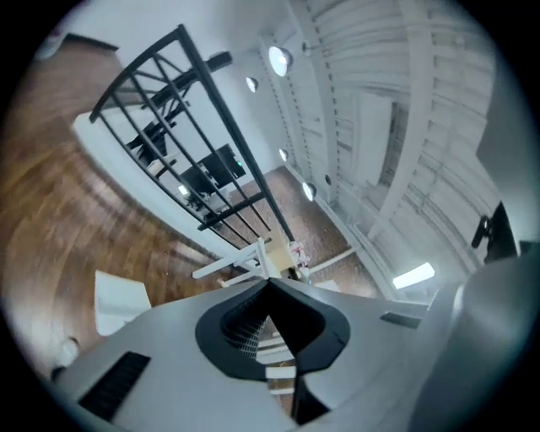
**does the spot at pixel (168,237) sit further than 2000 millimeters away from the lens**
No.

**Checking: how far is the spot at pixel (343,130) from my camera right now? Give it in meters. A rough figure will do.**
Roughly 2.05 meters.

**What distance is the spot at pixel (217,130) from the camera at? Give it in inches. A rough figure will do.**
Roughly 159 inches.

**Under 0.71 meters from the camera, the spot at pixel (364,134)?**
No.

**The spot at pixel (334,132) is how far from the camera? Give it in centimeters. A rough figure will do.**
Roughly 232 centimeters.

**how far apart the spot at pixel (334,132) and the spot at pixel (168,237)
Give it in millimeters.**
Roughly 3362 millimeters.

